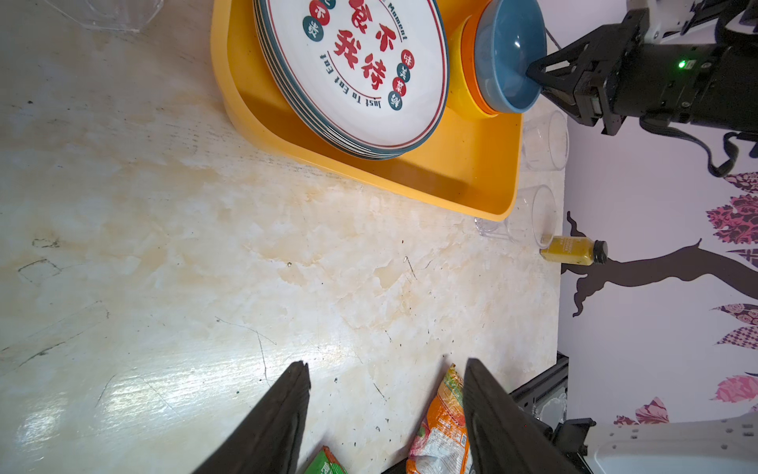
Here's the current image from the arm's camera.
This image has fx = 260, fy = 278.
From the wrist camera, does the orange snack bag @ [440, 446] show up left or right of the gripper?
Going by the photo, right.
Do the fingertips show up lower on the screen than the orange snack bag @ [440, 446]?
No.
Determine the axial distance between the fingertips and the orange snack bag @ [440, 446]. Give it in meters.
The orange snack bag @ [440, 446] is 0.119 m ahead.
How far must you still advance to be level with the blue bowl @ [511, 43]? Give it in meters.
Close to 0.319 m.
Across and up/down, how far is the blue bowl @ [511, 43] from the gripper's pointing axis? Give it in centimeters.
The in-plane displacement from the gripper axis to the blue bowl @ [511, 43] amounts to 16.4 cm to the right and 12.9 cm up.
